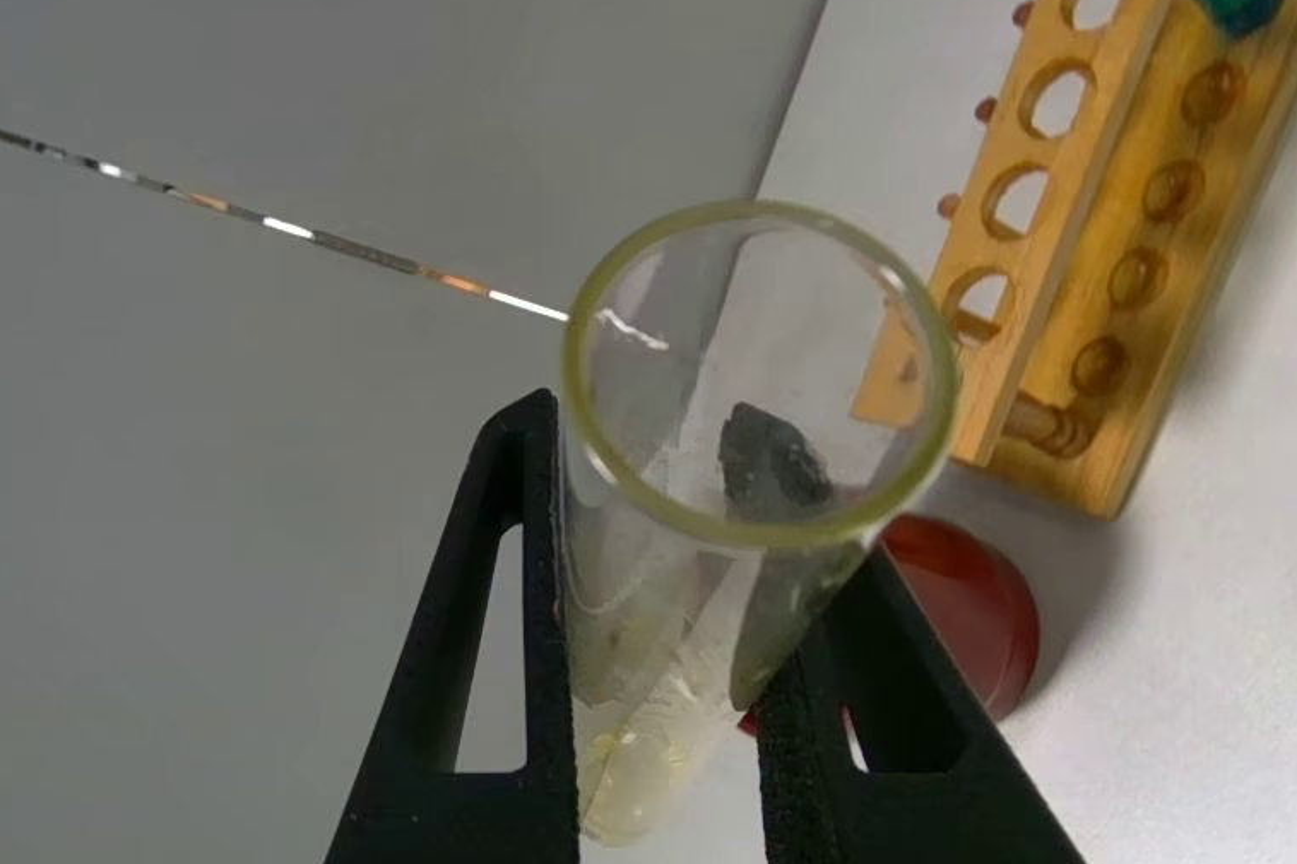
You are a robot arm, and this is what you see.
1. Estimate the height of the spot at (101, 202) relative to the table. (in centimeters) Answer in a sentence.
It's 27.2cm up.
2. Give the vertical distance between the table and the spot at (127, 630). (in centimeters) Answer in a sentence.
Its height is 22.3cm.
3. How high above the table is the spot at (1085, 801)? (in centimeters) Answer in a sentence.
It's 0.0cm up.
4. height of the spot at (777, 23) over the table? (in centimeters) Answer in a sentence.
Its height is 2.0cm.
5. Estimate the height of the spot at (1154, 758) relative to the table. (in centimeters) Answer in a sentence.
It's 0.0cm up.
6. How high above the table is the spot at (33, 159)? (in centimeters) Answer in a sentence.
It's 29.7cm up.
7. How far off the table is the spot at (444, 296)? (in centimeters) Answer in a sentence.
It's 13.6cm up.
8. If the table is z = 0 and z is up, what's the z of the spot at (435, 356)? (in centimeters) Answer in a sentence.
Its height is 13.1cm.
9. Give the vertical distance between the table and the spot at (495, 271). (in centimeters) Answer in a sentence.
It's 11.7cm up.
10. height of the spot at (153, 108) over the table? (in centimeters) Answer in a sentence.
Its height is 26.4cm.
